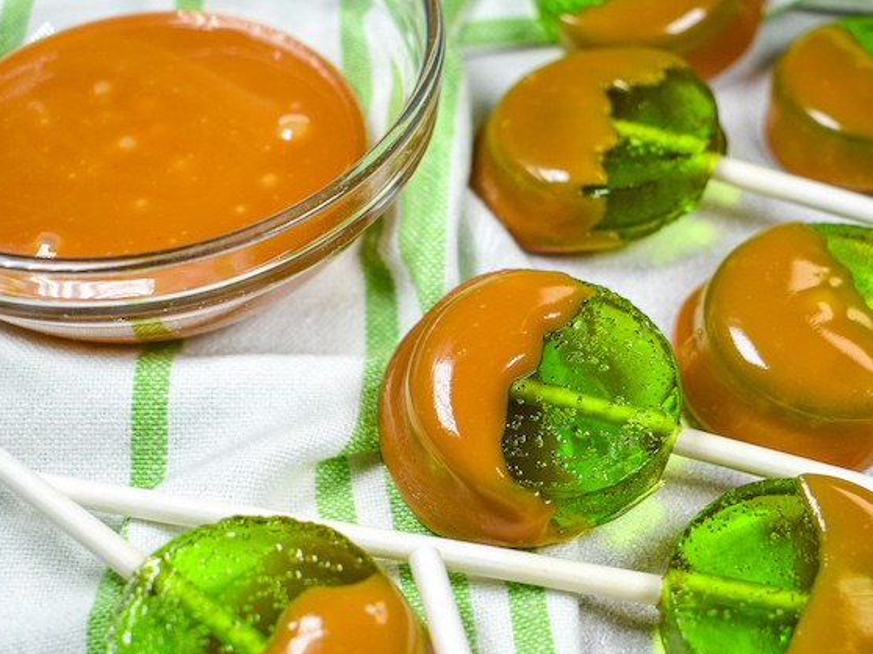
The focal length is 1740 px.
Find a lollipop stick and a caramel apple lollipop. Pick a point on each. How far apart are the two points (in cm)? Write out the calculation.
Lollipop stick: pixel (452, 551), depth: about 22.9 cm
Caramel apple lollipop: pixel (751, 607), depth: about 22.2 cm
Offset in the image plane: about 3.9 cm
Depth offset = 22.9 - 22.2 = 0.7 cm
Straight-line distance = sqrt(offset in the image plane^2 + depth offset^2) = sqrt(3.9^2 + 0.7^2) = 4.0 cm
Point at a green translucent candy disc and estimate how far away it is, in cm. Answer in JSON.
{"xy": [207, 606], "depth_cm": 21.5}
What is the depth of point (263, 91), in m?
0.26
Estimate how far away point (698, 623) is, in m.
0.22
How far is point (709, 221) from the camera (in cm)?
28.3
